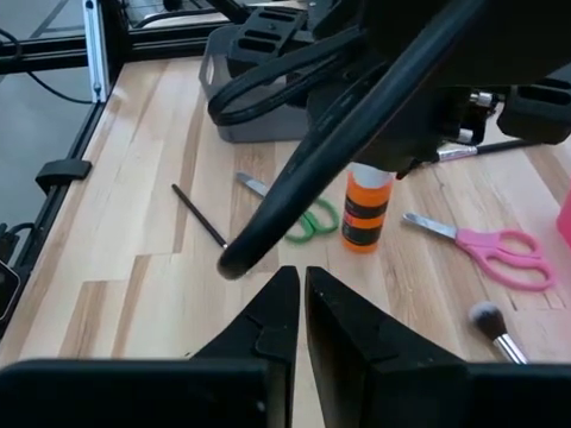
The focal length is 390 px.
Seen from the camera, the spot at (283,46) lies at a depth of 21.3 cm.
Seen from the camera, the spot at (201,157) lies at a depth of 44.2 cm.
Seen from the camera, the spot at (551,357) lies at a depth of 28.2 cm.
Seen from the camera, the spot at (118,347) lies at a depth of 29.7 cm.
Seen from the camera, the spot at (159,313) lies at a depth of 31.6 cm.
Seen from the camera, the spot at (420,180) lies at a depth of 40.2 cm.
